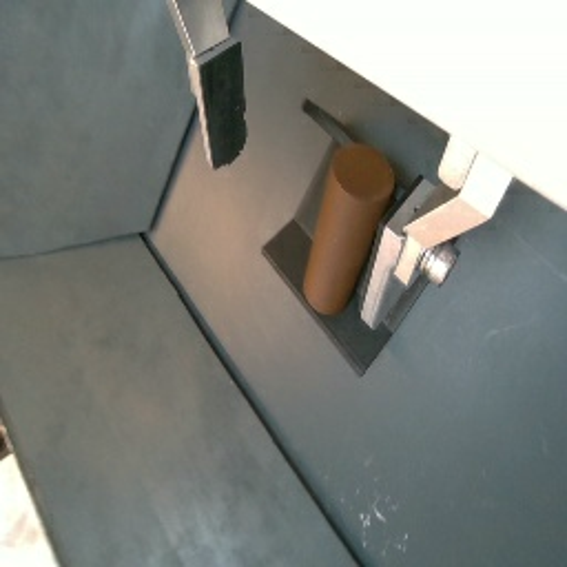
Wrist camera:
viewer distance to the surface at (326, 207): 22.8 cm.
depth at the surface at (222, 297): 38.8 cm.
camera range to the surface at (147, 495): 33.8 cm.
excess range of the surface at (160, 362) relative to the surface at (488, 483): 11.8 cm.
